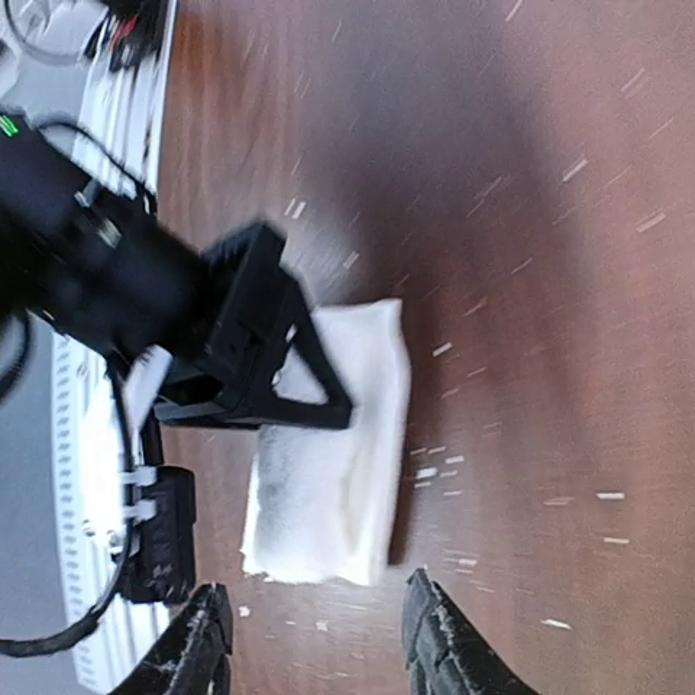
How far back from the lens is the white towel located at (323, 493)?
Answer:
23.3 cm
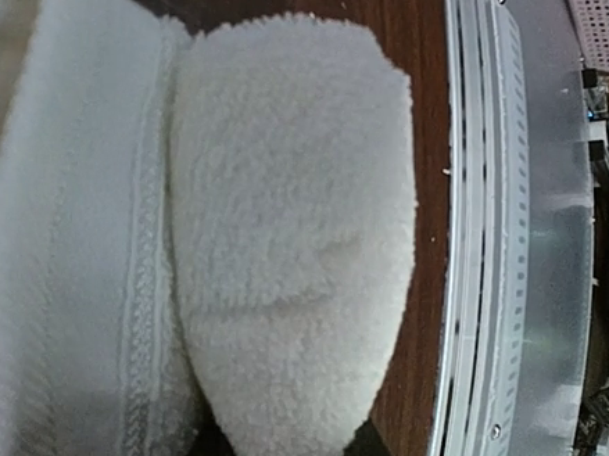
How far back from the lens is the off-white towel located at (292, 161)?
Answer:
7.2 cm
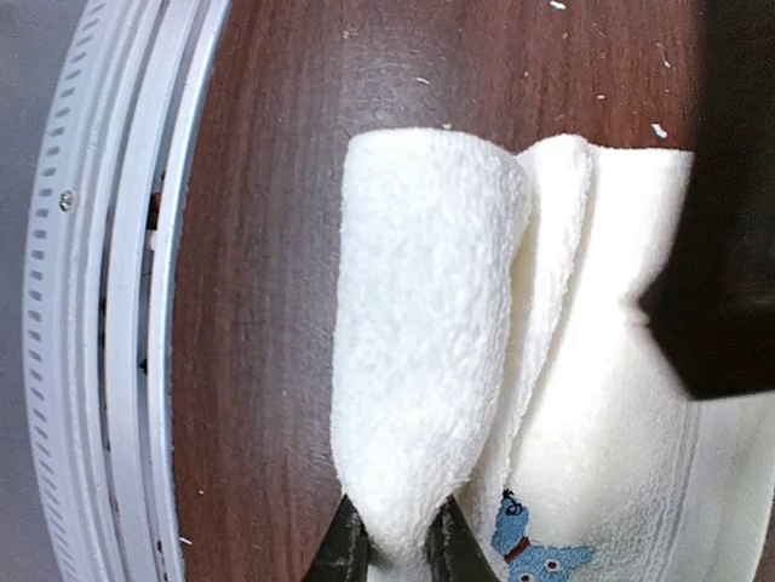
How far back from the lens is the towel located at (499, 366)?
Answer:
8.2 cm
